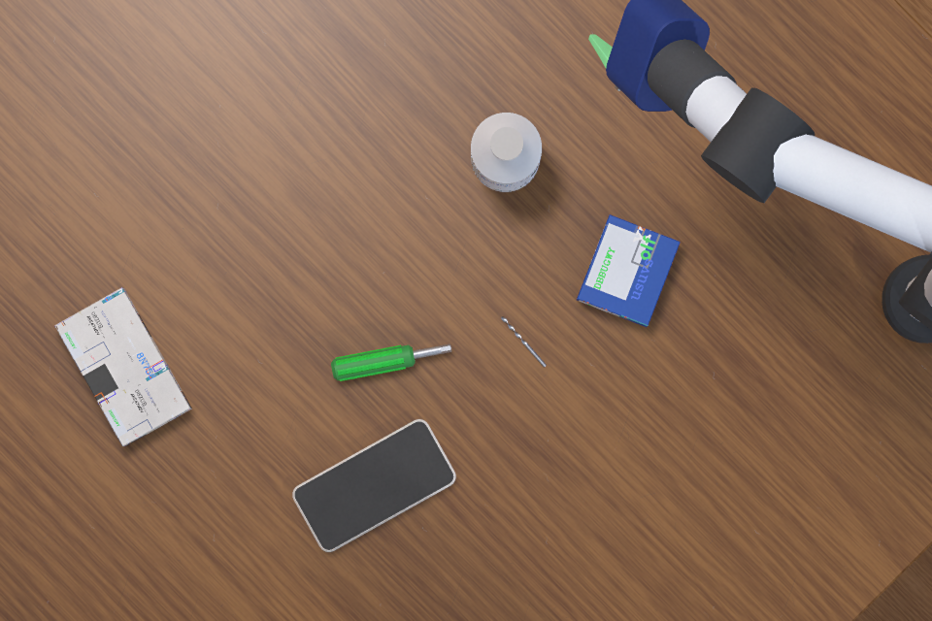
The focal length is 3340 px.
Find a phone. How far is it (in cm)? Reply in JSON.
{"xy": [374, 485], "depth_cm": 315.0}
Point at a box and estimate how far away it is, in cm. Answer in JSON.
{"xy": [628, 271], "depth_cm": 314.0}
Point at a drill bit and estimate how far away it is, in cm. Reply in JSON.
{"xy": [525, 343], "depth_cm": 316.1}
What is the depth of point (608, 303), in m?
3.139
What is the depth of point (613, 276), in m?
3.140
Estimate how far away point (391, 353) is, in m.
3.143
